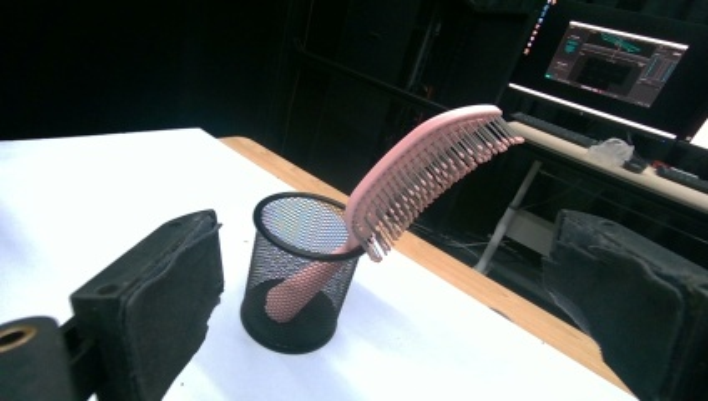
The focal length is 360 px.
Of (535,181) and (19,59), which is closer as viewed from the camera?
(19,59)

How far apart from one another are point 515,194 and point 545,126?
34.6 cm

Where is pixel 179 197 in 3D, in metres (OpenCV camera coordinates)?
(-0.204, -0.003, 0.426)

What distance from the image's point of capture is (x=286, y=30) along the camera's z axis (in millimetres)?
1348

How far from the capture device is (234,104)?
1413mm

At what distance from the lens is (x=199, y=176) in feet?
1.59

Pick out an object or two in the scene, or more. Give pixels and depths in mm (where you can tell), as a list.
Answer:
- pink hairbrush (418,171): 213 mm
- lit monitor (623,54): 1268 mm
- black mesh cup (303,271)

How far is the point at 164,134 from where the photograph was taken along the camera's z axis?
1.852 feet

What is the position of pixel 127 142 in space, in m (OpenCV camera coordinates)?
(-0.315, -0.081, 0.504)

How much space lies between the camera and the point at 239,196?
18.48 inches

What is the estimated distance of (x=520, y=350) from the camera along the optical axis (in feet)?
1.17

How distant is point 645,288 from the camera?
0.06 metres

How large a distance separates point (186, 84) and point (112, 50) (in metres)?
0.24

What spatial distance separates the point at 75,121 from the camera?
1.04 meters

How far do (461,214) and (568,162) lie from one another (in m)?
0.79

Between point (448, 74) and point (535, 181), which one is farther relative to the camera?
point (448, 74)

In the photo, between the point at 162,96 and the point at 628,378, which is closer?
the point at 628,378

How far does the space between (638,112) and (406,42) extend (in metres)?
0.90
